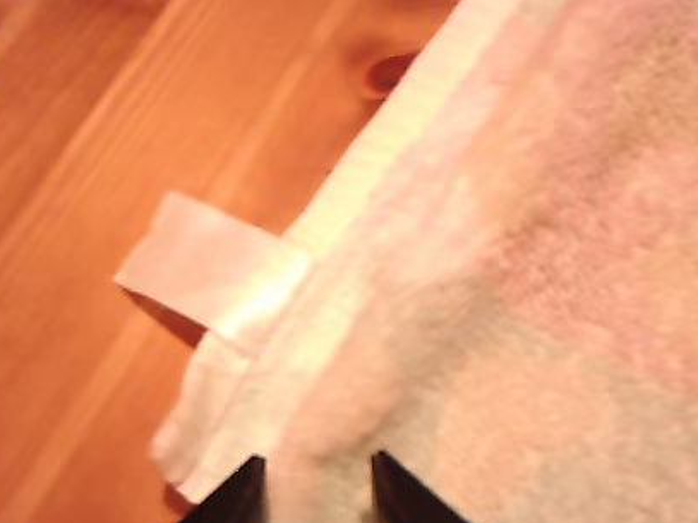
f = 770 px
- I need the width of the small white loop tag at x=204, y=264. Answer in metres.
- Best guess: 0.028 m.
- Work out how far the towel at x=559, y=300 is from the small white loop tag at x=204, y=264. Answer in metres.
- It comes to 0.086 m.
